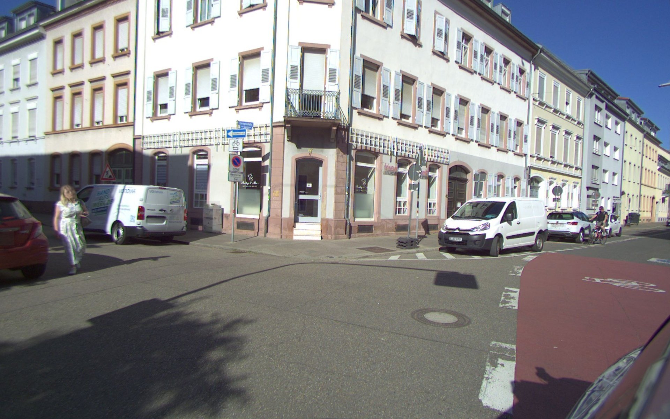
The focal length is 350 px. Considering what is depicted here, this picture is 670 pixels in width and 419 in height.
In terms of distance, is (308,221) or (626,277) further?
(308,221)

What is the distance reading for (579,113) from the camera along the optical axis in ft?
98.7

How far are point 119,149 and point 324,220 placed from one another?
42.2 feet

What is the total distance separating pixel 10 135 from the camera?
80.3 feet

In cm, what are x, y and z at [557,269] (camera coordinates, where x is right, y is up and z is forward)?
(547, -149, 834)

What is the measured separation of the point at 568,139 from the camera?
28.5 meters

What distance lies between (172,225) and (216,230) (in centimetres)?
289

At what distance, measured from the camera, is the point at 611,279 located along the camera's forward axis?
7.25 meters

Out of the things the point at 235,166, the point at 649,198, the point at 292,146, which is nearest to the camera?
the point at 235,166

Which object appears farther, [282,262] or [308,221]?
[308,221]

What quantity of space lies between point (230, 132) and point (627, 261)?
13286 millimetres

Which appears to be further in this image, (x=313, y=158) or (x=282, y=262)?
(x=313, y=158)

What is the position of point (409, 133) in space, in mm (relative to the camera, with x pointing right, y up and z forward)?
(3655, 3208, 15982)

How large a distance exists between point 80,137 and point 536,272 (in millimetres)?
23406

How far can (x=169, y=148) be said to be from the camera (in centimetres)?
1630

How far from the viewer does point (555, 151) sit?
27.0m

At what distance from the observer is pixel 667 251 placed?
13.8 metres

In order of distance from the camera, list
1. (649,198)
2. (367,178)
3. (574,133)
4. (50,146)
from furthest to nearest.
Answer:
(649,198), (574,133), (50,146), (367,178)

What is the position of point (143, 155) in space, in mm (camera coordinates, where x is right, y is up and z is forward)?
(-9323, 2380, 17292)

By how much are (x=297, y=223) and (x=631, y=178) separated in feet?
155

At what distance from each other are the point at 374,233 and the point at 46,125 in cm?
2209

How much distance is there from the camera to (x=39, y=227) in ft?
19.7

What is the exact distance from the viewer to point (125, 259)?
26.2ft
